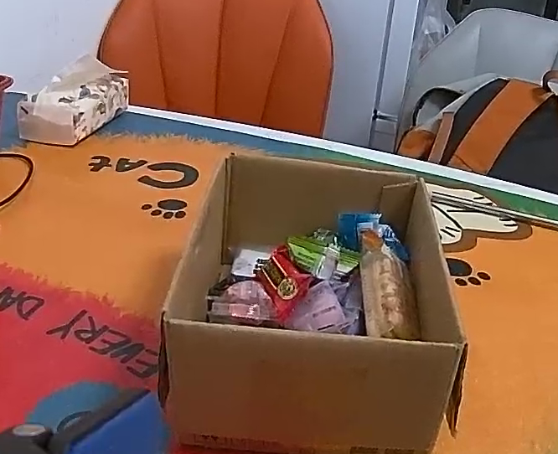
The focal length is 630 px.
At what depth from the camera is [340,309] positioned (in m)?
0.38

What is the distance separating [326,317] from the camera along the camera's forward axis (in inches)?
14.55

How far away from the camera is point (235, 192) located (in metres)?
0.48

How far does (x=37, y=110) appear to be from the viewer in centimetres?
71.0

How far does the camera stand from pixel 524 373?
0.43m

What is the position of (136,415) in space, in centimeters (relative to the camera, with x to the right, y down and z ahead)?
(-3.0, 3.8, 12.2)

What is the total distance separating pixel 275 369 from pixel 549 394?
22.4 centimetres

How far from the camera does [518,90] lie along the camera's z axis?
99.8 centimetres

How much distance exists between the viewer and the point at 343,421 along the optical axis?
1.067 feet

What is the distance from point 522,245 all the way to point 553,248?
0.04m

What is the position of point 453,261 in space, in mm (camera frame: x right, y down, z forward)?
(161, 32, 563)

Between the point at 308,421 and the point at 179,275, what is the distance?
0.10m

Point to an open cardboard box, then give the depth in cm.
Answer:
(312,382), 31.3 cm

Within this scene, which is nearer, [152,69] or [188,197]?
[188,197]

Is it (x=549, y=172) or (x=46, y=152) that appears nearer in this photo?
(x=46, y=152)

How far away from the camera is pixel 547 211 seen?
67.6cm

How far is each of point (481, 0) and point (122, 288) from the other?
125.17 inches

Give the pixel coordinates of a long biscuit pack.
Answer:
[385, 293]

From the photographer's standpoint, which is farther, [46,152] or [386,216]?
[46,152]
